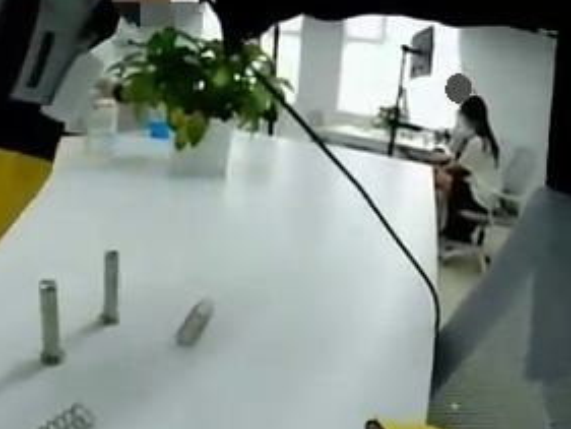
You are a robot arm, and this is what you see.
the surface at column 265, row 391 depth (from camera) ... 0.27 metres
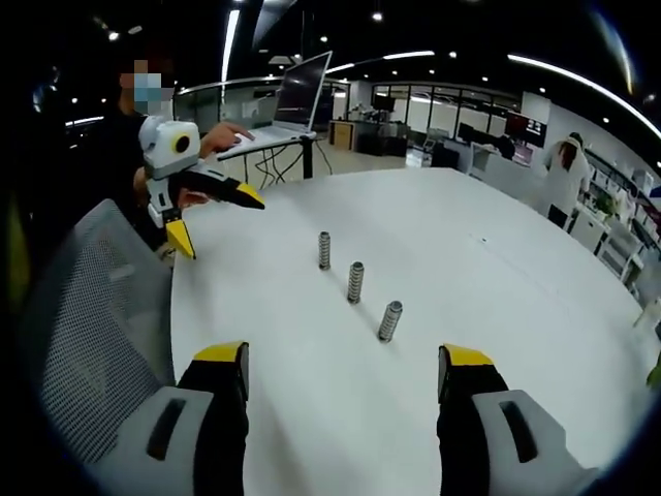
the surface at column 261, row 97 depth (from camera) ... 4.31 metres
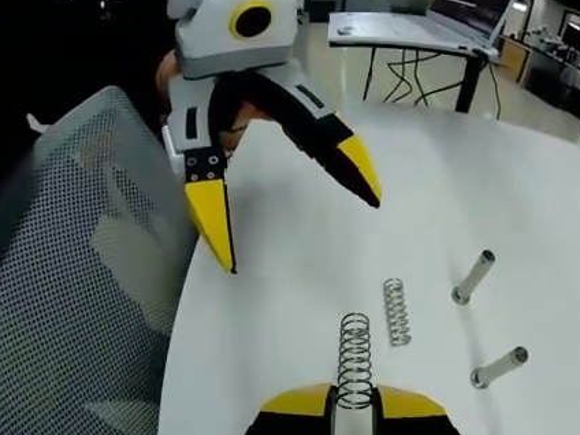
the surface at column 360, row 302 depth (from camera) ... 0.22 metres
